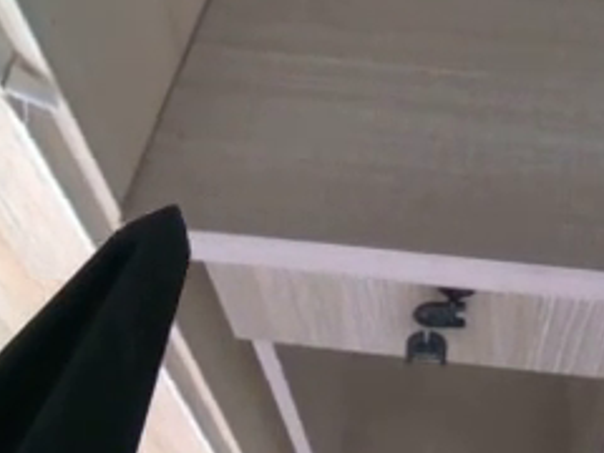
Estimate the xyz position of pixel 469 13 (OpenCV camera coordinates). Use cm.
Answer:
(10.1, -12.7, 50.2)

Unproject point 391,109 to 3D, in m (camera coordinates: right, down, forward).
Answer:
(0.050, -0.063, 0.463)

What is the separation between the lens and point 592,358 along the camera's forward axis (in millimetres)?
483

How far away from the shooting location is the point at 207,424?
0.63 meters

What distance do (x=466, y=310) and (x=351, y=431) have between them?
53.4 centimetres

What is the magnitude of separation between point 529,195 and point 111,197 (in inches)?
8.17

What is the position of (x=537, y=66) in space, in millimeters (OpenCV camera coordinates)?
(135, -91, 472)

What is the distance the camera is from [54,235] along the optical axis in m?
0.43

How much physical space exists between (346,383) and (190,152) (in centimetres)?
55.0

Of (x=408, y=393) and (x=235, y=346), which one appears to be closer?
(x=235, y=346)

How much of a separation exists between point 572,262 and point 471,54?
15.2 cm

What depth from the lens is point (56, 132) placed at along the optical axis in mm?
384

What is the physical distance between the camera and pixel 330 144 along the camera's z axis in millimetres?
452

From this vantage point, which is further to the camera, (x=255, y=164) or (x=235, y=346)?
(x=235, y=346)

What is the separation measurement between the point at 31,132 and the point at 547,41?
287mm

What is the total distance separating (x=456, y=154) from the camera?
439 millimetres

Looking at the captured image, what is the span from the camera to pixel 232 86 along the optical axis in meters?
0.48

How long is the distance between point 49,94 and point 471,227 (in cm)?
19.9

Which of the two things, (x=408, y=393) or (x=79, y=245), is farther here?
(x=408, y=393)

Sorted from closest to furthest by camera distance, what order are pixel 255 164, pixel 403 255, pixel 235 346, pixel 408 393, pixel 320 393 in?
pixel 403 255, pixel 255 164, pixel 235 346, pixel 320 393, pixel 408 393

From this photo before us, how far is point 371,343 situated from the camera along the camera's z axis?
0.52 meters

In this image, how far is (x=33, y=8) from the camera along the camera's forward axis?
34.6 cm

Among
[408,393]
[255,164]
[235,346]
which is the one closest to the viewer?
[255,164]
